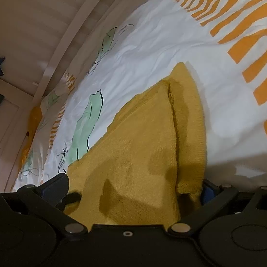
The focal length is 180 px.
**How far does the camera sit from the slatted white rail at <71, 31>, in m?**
0.941 metres

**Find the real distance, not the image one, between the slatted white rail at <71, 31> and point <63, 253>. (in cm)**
117.0 centimetres

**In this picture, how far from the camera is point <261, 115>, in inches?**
3.8 inches

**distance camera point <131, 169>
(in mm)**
156 millimetres

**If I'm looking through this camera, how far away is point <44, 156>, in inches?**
33.1 inches

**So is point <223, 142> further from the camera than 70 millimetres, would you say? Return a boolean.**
true

